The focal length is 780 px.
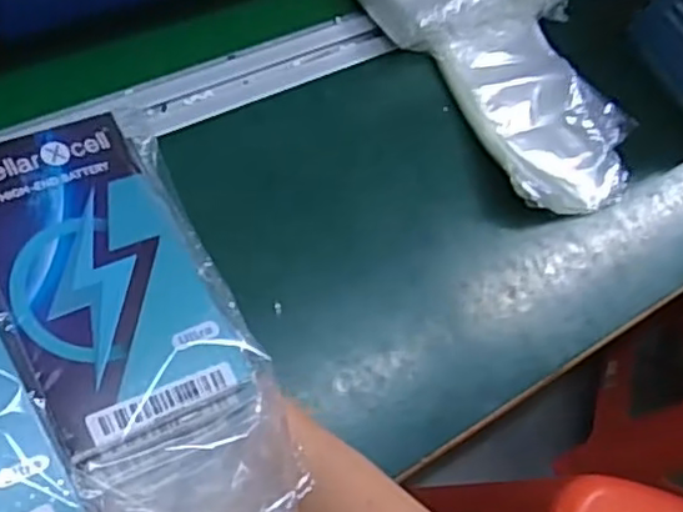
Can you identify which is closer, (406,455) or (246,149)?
(406,455)

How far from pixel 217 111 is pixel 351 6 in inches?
6.88

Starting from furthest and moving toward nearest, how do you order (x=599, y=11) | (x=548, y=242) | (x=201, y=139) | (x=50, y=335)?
(x=599, y=11), (x=548, y=242), (x=201, y=139), (x=50, y=335)

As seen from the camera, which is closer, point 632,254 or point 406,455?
point 406,455

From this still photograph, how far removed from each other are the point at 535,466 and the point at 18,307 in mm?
1326

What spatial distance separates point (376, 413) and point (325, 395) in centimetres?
3.9

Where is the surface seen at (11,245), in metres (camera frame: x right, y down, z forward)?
(-0.128, -0.004, 0.295)

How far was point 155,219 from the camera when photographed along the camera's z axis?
0.321m

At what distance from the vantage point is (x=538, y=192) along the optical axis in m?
0.642

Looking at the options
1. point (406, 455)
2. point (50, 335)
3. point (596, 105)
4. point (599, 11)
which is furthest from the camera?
point (599, 11)

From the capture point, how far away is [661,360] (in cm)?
163.1

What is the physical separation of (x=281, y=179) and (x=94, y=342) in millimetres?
322

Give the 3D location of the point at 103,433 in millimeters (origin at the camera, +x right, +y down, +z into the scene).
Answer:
(-88, 65, 275)

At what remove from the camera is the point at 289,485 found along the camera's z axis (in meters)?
0.333

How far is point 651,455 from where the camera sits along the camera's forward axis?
136.2 centimetres

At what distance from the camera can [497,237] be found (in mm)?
643

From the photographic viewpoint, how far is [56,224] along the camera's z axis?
306 millimetres

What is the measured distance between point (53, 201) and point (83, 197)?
0.012 meters

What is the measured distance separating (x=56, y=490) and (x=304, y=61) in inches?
18.23

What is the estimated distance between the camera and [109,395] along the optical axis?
28.2cm

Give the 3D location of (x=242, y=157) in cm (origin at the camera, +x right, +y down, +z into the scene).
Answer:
(-7.5, -7.3, 59.5)

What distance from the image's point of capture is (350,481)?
348 mm

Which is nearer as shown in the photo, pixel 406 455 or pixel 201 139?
pixel 406 455
